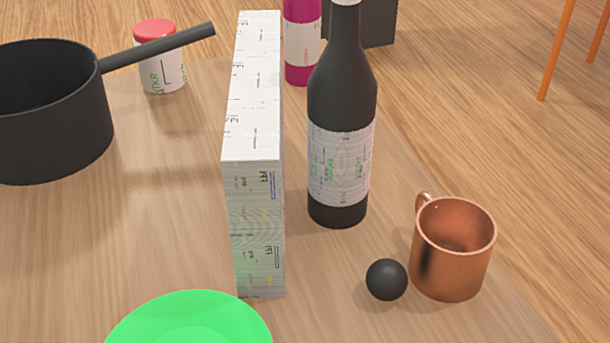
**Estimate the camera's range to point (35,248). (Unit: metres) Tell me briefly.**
It's 0.685 meters away.

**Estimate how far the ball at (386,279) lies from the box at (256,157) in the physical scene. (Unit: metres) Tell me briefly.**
Roughly 0.202 meters in a straight line.

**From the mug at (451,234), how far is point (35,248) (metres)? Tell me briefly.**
They're about 0.492 meters apart.

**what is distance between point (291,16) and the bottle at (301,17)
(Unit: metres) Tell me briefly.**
The distance is about 0.016 meters.

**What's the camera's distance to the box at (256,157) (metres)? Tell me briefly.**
The box at (256,157) sits about 0.501 meters away.

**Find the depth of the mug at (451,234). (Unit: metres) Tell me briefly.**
Roughly 0.667 meters from the viewpoint.

